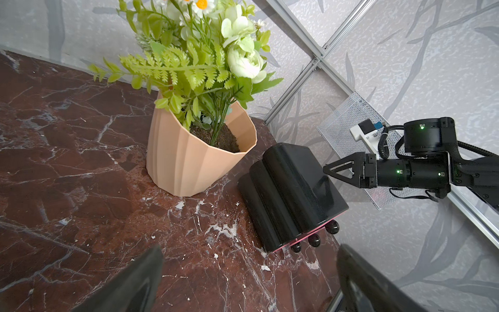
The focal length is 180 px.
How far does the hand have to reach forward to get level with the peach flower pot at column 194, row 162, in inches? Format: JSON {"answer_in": 7.5}
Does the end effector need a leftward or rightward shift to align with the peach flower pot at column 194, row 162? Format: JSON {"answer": "left"}
